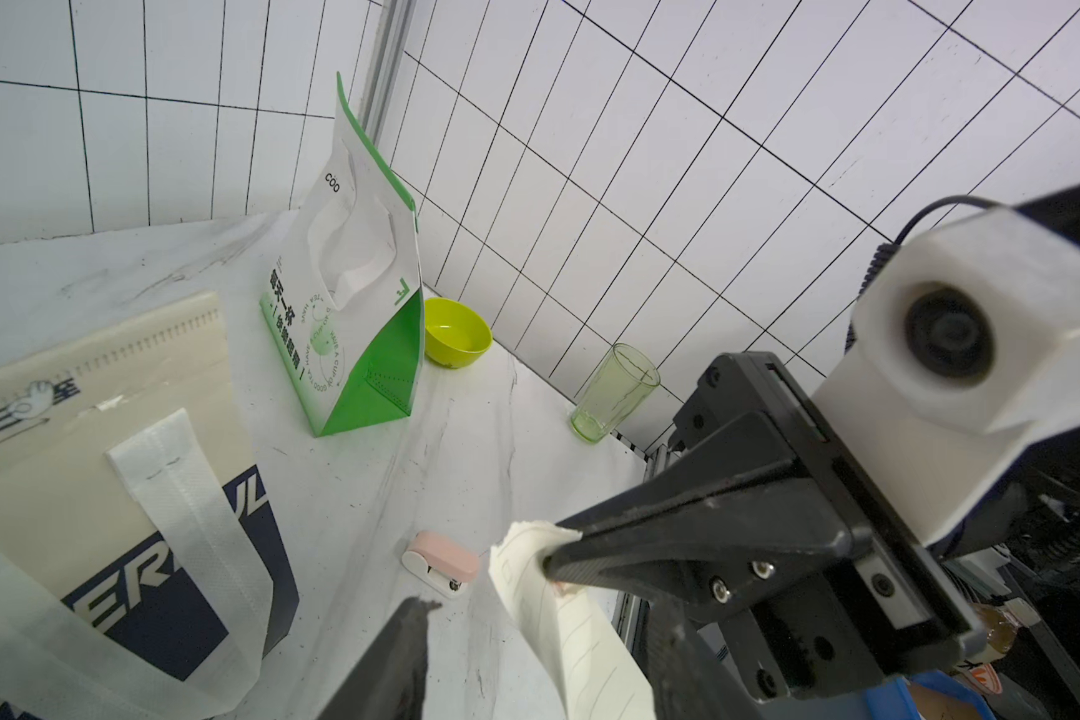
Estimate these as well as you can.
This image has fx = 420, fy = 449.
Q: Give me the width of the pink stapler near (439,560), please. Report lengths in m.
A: 0.044
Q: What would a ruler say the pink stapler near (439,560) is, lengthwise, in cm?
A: 6.4
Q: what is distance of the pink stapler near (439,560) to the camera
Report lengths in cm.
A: 38.0
